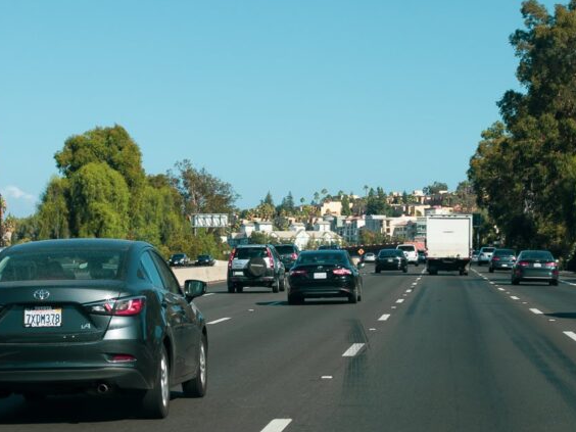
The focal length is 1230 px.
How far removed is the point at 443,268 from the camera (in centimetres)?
6893

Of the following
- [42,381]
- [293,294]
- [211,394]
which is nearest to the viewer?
[42,381]

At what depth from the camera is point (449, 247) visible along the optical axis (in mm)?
68233

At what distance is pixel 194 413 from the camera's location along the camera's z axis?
11.3m

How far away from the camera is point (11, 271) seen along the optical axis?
1048cm

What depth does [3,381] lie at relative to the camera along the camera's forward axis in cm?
985

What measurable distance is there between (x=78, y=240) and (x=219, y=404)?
87.0 inches

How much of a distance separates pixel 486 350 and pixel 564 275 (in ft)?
182

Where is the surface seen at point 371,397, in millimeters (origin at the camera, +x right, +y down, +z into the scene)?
(837, 1828, 12429)

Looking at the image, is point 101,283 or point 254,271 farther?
point 254,271

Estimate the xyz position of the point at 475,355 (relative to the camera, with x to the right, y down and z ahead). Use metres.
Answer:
(2.64, 1.97, 17.40)

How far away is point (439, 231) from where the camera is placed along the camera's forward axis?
2693 inches

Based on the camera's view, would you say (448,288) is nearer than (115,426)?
No

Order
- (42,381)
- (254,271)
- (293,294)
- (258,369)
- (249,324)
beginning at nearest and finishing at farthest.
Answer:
(42,381) → (258,369) → (249,324) → (293,294) → (254,271)

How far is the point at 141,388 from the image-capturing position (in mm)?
10128

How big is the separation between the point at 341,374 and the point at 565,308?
17512 millimetres

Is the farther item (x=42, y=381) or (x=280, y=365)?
(x=280, y=365)

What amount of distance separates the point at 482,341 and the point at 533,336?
1.51 meters

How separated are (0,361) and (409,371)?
6.52m

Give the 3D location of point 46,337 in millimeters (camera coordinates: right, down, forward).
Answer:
(-1924, 968, 9854)

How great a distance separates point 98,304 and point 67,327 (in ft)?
0.98

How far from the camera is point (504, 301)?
35187mm

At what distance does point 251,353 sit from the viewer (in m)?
18.0
